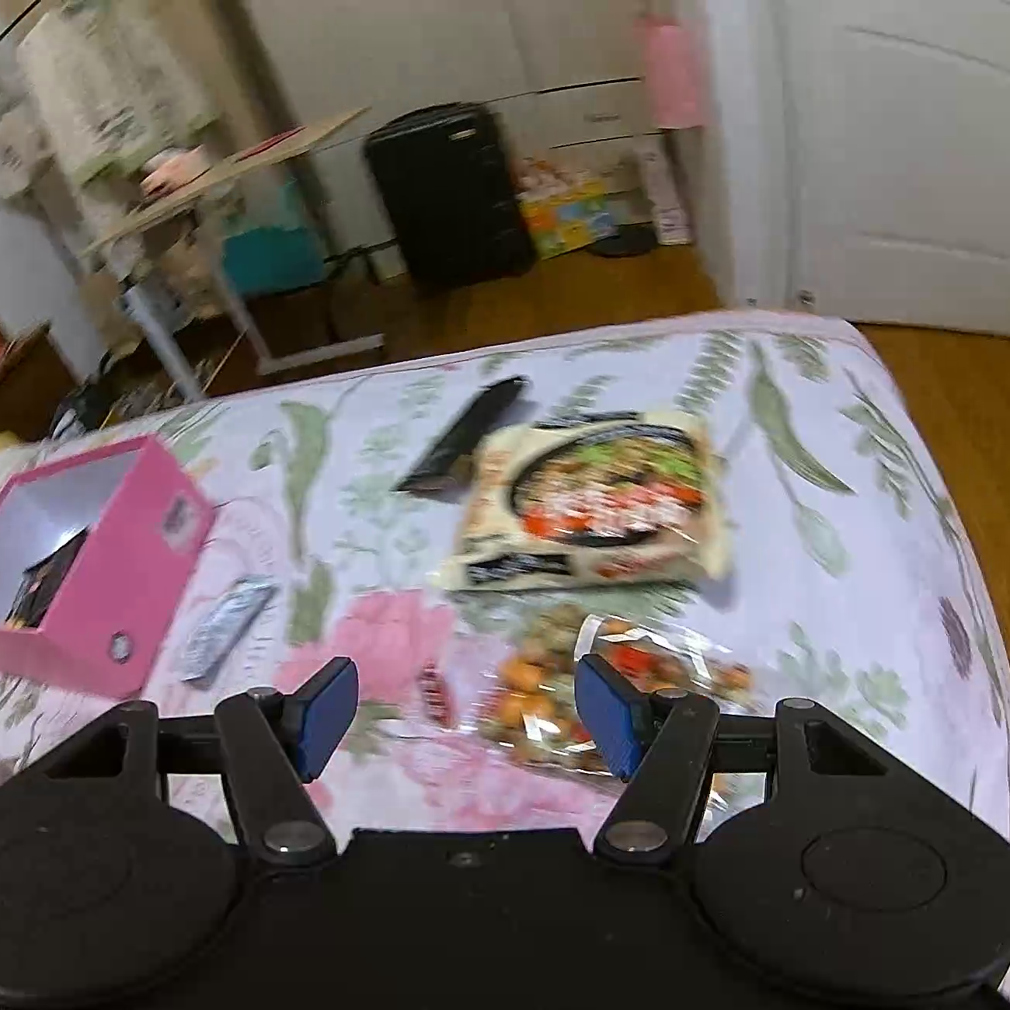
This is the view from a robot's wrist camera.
**Teleop here, how wide is the noodle packet so I can set the jaws? A rough figure will do. Don't use digits.**
sixteen centimetres

**Give me the range from the camera to the noodle packet. A rough figure will do. Don't use digits.**
thirty-three centimetres

